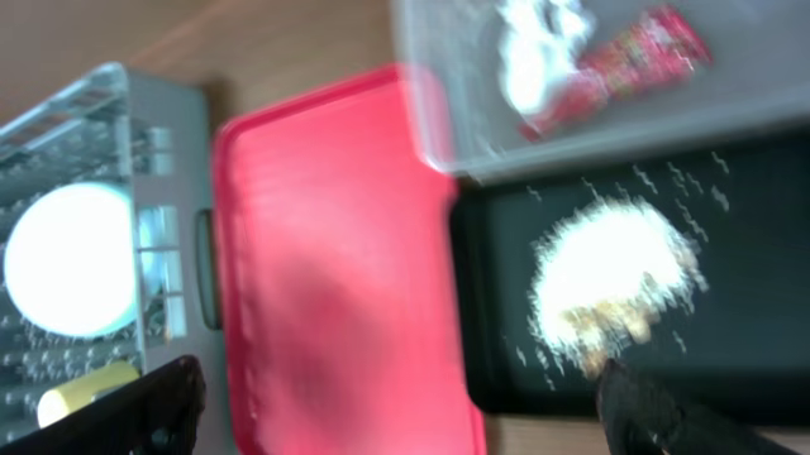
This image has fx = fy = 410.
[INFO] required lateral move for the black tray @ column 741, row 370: right
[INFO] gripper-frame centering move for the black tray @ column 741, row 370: right 23.3 centimeters / down 13.5 centimeters
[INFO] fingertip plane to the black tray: 14.3 centimeters
